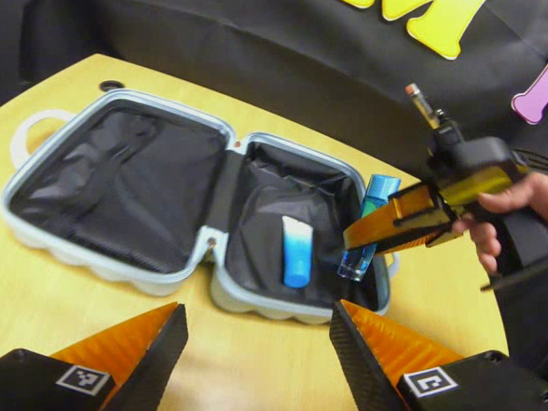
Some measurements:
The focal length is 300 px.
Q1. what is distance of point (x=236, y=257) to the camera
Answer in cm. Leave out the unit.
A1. 35.4

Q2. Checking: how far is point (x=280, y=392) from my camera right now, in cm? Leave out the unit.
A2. 26.8

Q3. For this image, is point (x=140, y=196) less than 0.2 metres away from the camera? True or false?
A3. false

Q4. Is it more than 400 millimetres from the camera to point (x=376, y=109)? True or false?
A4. true

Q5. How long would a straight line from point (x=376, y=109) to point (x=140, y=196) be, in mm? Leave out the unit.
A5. 554

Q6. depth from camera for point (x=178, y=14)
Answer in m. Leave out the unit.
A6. 0.446

